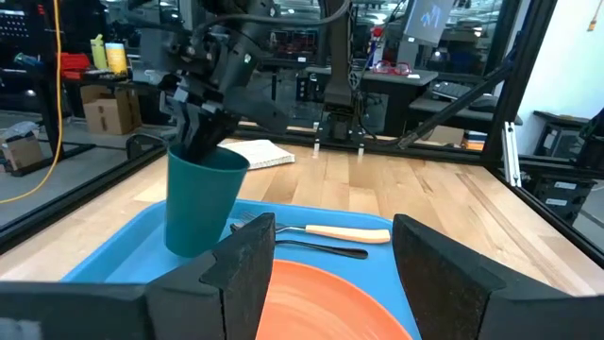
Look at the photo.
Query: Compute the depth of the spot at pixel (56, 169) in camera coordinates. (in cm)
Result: about 227.4 centimeters
